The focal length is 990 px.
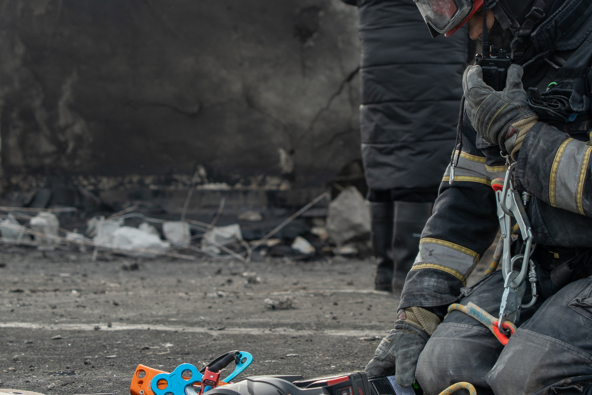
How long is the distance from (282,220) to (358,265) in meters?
1.29

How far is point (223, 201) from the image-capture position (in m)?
8.35

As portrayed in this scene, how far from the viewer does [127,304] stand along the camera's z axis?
510 cm

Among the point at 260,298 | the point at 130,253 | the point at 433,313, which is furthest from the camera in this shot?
the point at 130,253

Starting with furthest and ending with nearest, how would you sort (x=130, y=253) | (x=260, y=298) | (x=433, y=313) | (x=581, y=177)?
(x=130, y=253)
(x=260, y=298)
(x=433, y=313)
(x=581, y=177)

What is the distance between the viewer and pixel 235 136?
835 cm

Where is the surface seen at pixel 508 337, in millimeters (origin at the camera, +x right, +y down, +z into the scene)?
(577, 380, 2655)

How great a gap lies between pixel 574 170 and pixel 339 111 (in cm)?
567

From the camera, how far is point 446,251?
2.90 m

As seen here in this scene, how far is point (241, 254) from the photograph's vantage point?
7622 millimetres

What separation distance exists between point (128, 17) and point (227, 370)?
635 cm

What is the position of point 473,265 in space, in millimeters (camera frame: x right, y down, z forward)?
(537, 207, 2971)

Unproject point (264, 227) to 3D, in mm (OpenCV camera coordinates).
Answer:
(-255, 248, 8071)

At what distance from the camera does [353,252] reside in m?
7.56

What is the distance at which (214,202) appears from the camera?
838cm

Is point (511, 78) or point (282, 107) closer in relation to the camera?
point (511, 78)

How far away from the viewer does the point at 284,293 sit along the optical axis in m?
5.56

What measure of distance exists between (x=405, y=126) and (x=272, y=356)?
1.64 m

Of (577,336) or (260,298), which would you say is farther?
(260,298)

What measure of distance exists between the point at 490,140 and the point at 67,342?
2084mm

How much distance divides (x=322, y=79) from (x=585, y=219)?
5661 mm

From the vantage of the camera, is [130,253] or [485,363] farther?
[130,253]

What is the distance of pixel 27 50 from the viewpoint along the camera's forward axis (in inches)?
344
